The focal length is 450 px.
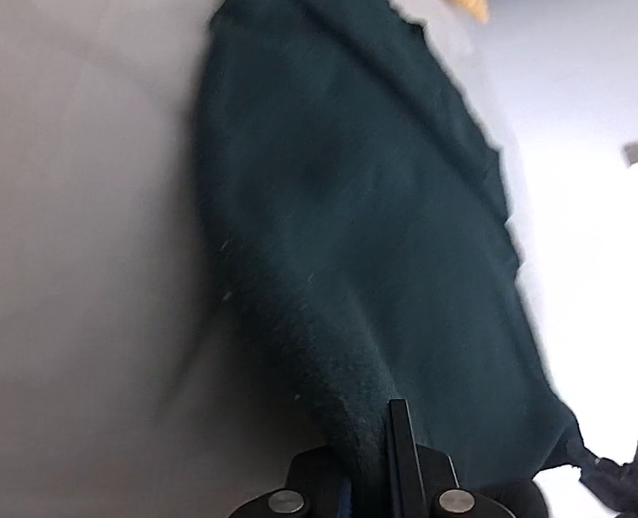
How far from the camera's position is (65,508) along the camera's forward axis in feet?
0.371

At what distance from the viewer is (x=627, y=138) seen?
163.2 centimetres

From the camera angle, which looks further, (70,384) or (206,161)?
(206,161)

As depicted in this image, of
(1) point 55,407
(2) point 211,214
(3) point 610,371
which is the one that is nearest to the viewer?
(1) point 55,407

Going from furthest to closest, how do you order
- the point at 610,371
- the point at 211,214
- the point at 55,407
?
the point at 610,371
the point at 211,214
the point at 55,407

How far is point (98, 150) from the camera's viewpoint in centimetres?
16.4

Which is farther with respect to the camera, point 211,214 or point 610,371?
point 610,371

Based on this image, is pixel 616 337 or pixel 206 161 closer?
pixel 206 161

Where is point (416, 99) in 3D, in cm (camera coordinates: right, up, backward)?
(8.0, 14.0, -36.0)

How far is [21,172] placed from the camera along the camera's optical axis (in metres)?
0.134

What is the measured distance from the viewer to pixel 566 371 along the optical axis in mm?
1599

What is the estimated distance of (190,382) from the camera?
0.170 metres

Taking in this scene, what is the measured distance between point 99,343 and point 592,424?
190.2 centimetres

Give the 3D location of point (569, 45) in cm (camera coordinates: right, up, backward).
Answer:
(128.2, 119.4, -189.4)

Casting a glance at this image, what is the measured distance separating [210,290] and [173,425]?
61 millimetres

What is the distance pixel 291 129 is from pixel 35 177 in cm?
14.1

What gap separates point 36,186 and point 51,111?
0.034 meters

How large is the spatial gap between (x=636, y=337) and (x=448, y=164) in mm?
1623

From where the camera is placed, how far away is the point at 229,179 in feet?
0.648

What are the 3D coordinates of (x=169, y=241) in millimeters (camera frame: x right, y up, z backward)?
(-64, 8, -182)

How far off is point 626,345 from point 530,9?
193.8cm

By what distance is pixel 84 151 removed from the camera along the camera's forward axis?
0.520 ft

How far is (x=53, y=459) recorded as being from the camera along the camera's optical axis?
0.383ft
